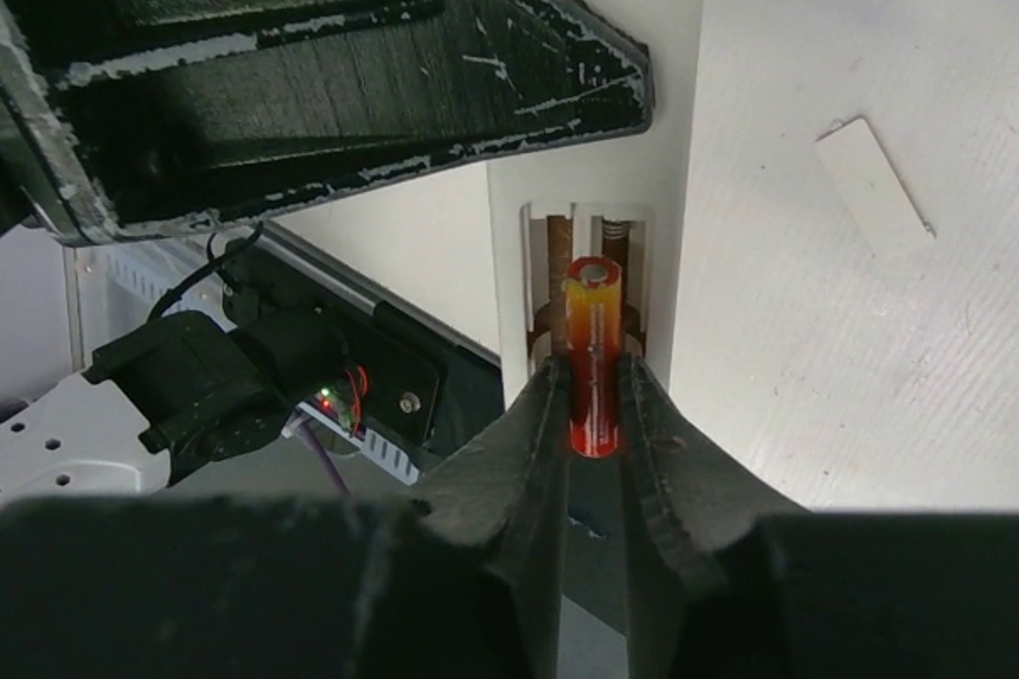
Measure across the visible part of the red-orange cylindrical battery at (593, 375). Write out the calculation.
True size ~ 3.9 cm
Edge pixels: (593, 256), (593, 457)
Size in pixels = 457 - 256 = 201 px
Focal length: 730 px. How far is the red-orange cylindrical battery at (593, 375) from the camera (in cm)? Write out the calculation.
Distance = focal length * true size / size in pixels = 730 * 3.9 / 201 = 14.2 cm
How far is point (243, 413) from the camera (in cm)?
42.6
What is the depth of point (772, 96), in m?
0.32
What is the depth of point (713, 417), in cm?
39.1
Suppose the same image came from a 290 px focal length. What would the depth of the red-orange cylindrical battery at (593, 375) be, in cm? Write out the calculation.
Distance = focal length * true size / size in pixels = 290 * 3.9 / 201 = 5.6 cm
